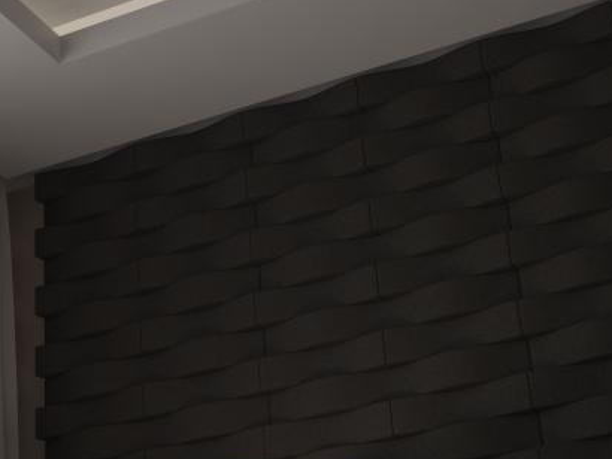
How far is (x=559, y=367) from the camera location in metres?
3.42

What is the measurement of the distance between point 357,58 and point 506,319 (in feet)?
3.00

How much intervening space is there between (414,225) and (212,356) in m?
0.72

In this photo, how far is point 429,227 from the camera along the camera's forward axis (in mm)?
3693

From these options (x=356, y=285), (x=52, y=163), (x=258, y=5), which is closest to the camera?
(x=258, y=5)

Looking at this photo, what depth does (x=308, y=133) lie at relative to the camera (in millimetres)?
3975

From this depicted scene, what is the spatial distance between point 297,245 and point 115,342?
67 centimetres

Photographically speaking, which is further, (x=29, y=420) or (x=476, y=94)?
(x=29, y=420)

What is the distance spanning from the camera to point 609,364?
3375 mm

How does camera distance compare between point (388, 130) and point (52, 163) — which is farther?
point (52, 163)

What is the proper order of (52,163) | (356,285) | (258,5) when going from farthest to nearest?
(52,163)
(356,285)
(258,5)

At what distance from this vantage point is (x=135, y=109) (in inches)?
160

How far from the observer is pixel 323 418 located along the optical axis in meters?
3.73

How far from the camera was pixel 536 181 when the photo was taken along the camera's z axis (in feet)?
11.8

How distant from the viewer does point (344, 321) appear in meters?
3.75

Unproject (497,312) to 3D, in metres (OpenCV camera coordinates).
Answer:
(0.52, 0.22, 3.53)

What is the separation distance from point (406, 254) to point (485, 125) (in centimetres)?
43

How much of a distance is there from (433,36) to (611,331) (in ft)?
3.32

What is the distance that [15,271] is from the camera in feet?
14.7

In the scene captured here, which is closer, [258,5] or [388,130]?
[258,5]

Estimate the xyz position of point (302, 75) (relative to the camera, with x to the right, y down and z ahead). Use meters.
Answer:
(-0.01, -0.46, 3.94)

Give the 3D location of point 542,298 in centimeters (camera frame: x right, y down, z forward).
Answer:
(63, 19, 349)

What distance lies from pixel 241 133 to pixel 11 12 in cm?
85
